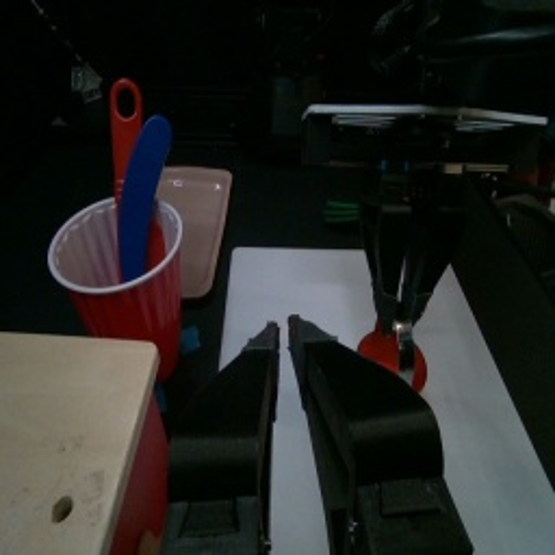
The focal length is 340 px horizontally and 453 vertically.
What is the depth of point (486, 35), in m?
0.145
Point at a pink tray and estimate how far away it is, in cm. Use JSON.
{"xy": [200, 196], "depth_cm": 48.2}
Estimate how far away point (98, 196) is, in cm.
47.9
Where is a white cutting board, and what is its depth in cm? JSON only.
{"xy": [497, 484], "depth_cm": 26.2}
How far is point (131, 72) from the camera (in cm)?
66.2
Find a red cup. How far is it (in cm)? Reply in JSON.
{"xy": [83, 256], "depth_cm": 27.3}
